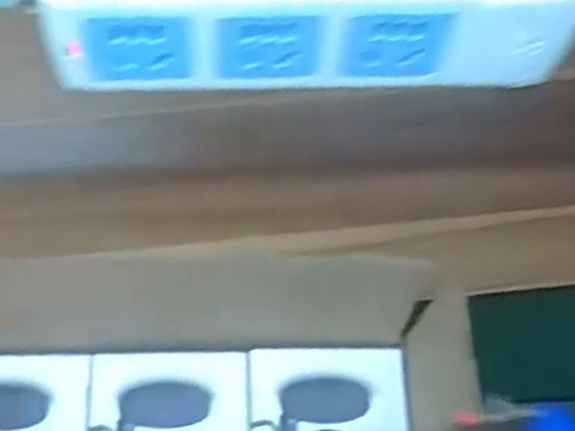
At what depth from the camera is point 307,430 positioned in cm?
62.3

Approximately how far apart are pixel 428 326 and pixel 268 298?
137 mm

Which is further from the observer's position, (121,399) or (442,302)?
(121,399)

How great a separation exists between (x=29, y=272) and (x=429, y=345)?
0.295m

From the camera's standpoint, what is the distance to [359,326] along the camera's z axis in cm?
66.7

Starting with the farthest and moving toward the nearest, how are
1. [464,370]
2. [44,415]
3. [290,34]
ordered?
[44,415] > [464,370] > [290,34]

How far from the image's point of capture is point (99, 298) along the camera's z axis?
0.652 m

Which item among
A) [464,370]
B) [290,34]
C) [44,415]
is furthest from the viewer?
[44,415]

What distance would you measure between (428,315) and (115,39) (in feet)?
1.206

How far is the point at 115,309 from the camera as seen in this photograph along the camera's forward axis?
2.146 feet

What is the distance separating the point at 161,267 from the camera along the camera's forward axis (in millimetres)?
663

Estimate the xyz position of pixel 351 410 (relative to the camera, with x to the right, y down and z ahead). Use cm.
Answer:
(4.6, 14.2, 63.5)

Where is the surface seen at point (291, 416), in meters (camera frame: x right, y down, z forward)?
(0.003, 0.146, 0.628)

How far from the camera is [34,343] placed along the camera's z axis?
64.1cm

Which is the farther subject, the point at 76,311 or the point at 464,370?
the point at 76,311

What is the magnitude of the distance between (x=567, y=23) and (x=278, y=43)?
0.094 metres

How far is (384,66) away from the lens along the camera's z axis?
0.301 metres

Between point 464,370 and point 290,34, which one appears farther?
point 464,370

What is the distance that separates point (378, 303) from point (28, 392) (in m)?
0.268

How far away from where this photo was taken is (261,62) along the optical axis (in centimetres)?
29.2

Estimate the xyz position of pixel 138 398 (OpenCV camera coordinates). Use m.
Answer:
(-0.108, 0.132, 0.622)

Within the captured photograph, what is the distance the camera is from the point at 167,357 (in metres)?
0.634
